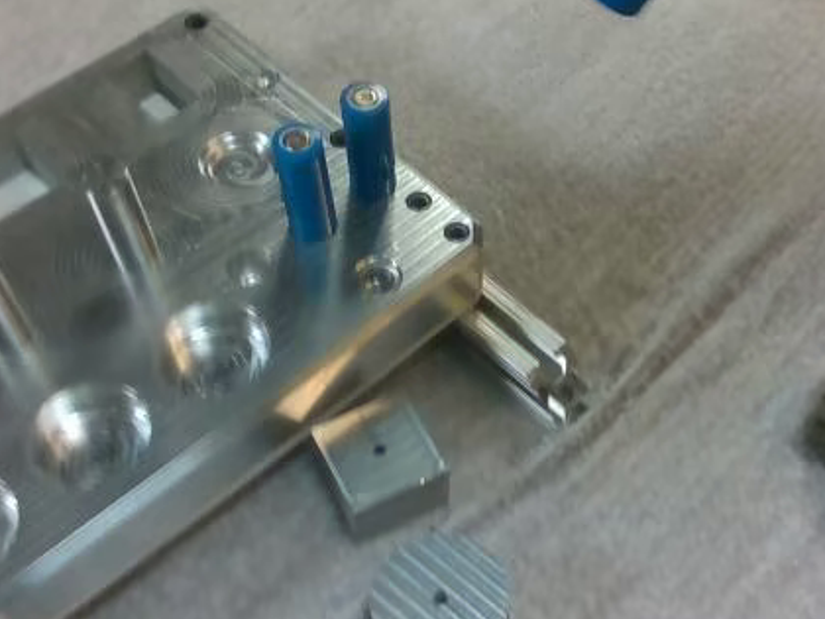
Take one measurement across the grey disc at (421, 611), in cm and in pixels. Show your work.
Actual size ≈ 4.9 cm
Edge pixels: (368, 611), (509, 611)
Size in the image = 509 − 368 = 141 px
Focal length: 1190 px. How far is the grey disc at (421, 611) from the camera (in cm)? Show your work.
Distance from the camera = focal length × actual size / size in the image = 1190 × 4.9 / 141 = 41.4 cm
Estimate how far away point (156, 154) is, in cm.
48.3
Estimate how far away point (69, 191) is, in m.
0.470
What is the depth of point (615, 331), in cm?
51.6
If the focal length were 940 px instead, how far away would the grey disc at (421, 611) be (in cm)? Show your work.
Distance from the camera = focal length × actual size / size in the image = 940 × 4.9 / 141 = 32.7 cm
